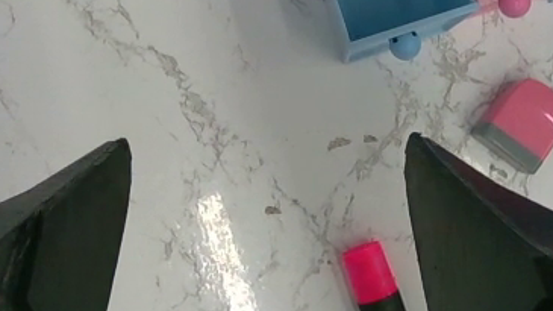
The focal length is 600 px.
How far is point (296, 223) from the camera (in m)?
0.390
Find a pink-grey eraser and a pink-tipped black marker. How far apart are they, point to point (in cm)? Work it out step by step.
Pink-grey eraser: at (524, 120), depth ≈ 37.4 cm
Pink-tipped black marker: at (365, 263), depth ≈ 37.2 cm
Difference across the image ≈ 13.5 cm
Depth difference = 37.4 - 37.2 = 0.2 cm
Straight-line distance = sqrt(difference across the image^2 + depth difference^2) = sqrt(13.5^2 + 0.2^2) = 13.5 cm
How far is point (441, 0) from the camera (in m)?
0.378
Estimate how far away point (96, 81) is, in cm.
40.1
